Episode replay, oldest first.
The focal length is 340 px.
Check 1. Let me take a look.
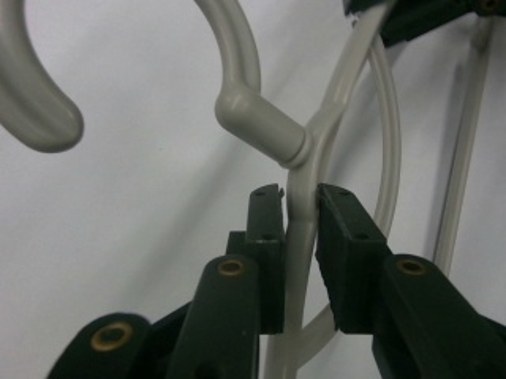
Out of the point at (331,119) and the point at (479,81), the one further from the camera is the point at (479,81).
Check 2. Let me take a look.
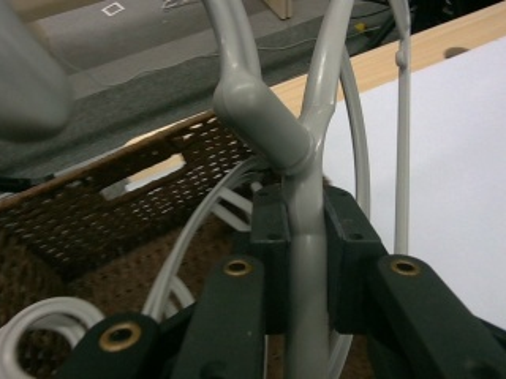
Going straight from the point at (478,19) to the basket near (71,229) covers 69.0 centimetres.
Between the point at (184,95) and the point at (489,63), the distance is 124.0 centimetres.
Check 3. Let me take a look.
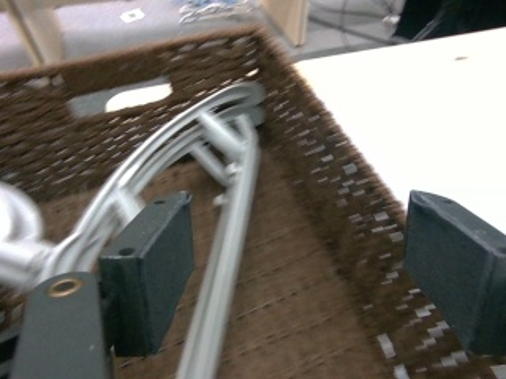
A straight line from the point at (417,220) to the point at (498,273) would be 2.9 centimetres long.
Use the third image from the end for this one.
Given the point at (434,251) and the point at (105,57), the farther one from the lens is the point at (105,57).
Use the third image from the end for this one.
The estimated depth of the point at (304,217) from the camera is 9.3 centimetres.
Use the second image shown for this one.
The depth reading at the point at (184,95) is 151.3 centimetres.
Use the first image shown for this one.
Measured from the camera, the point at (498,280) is 15.6 centimetres away.
